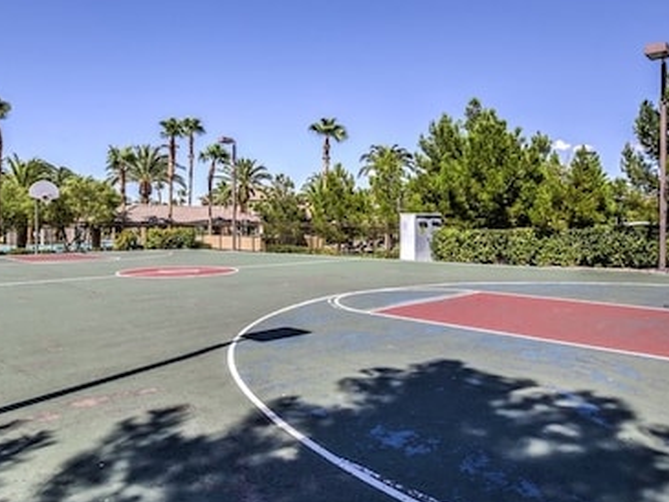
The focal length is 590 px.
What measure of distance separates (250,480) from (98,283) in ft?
53.8

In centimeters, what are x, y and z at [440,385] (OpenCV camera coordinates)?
(126, 159, 703)

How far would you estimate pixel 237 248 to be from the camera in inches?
1701

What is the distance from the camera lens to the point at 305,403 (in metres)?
6.33

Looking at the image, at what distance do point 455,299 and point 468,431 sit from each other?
368 inches

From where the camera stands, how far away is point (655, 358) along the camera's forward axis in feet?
27.5

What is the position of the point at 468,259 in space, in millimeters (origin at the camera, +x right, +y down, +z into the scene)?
(6307, 363, 27739)

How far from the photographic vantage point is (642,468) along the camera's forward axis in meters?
4.75

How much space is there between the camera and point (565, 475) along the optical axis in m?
4.62

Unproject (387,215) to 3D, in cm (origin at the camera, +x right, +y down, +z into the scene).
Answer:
(334, -228, 3686)

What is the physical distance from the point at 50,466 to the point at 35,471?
124 mm

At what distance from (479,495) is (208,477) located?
202 centimetres

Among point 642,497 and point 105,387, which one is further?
point 105,387

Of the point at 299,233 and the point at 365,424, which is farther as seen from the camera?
the point at 299,233

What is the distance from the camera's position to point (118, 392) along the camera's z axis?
22.0ft

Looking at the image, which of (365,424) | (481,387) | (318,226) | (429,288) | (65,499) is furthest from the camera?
(318,226)

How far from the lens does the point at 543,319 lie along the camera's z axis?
38.4 ft

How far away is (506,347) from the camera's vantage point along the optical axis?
9.14 meters

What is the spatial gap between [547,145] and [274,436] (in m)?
26.1

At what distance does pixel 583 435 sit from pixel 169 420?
154 inches

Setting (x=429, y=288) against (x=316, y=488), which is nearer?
(x=316, y=488)

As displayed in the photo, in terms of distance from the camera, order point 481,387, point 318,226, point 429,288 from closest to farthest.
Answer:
point 481,387 → point 429,288 → point 318,226

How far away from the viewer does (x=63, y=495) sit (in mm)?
4253
